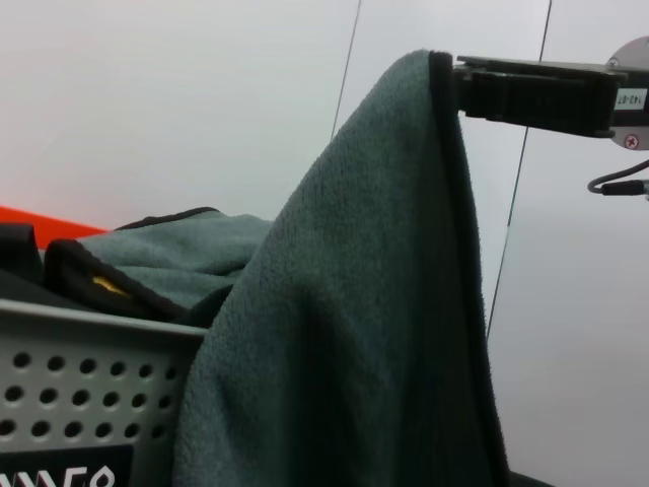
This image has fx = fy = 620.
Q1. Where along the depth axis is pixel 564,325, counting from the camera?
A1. approx. 84.2 cm

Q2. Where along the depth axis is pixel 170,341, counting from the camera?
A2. approx. 21.8 cm

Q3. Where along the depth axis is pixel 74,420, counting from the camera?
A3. approx. 20.0 cm

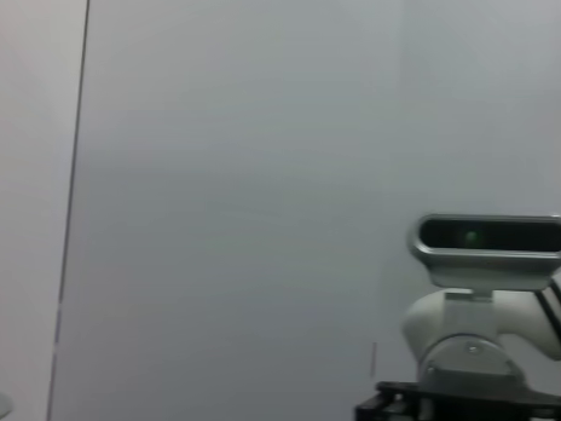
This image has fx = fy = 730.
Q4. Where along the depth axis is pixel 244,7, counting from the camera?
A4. approx. 92.5 cm

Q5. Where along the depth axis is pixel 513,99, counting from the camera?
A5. approx. 90.0 cm

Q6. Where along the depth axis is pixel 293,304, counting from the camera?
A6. approx. 89.3 cm

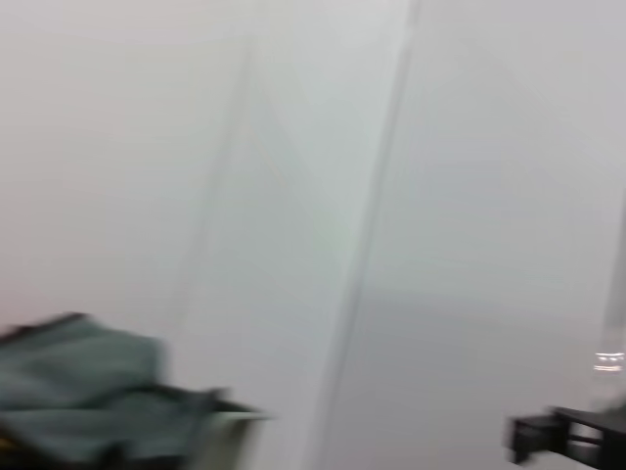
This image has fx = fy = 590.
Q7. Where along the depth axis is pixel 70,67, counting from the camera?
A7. approx. 52.1 cm

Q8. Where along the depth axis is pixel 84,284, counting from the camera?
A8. approx. 54.7 cm

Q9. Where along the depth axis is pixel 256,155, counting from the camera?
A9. approx. 74.0 cm

